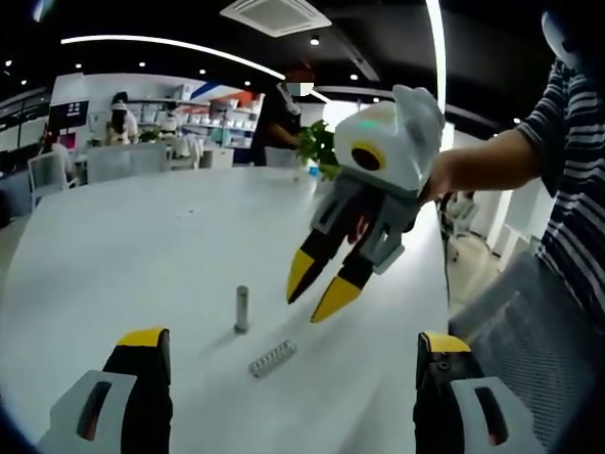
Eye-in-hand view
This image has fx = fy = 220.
the point at 238,245 depth (cm): 38.3
the point at 263,339–the point at 449,350 distance (cm): 18.2
3D distance between the point at 345,51 and the point at 425,74 (cm): 165.4
distance from camera to the point at 263,145 (cm): 151.8
the point at 345,51 range from camera (cm): 298.0
camera depth of the point at 449,350 (cm): 7.3
front-most of the point at 425,74, the point at 363,176: point at 363,176
